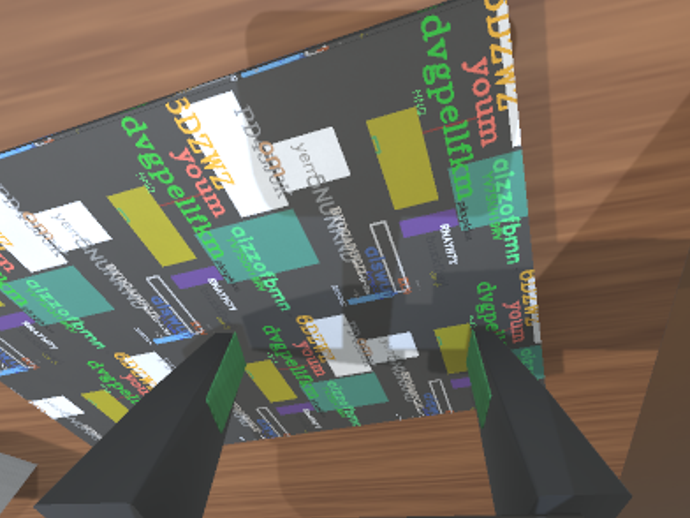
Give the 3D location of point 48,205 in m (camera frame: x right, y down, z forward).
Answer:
(-0.087, -0.017, 0.121)

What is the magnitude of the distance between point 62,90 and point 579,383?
8.76 inches

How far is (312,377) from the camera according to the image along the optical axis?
16.0 cm

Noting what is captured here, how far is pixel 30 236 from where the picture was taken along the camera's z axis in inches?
5.09

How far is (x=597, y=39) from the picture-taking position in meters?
0.08

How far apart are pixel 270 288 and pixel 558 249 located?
0.10m

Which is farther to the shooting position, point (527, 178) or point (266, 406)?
point (266, 406)

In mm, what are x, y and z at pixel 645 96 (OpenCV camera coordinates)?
(82, -44, 89)

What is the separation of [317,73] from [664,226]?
121 millimetres

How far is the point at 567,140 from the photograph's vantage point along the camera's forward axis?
0.10 metres

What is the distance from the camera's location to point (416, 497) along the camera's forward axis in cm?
25.1

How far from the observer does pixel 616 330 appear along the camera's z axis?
0.14 metres

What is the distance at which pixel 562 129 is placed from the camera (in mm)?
98

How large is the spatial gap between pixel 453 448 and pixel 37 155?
0.22 meters

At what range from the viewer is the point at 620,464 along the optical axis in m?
0.20
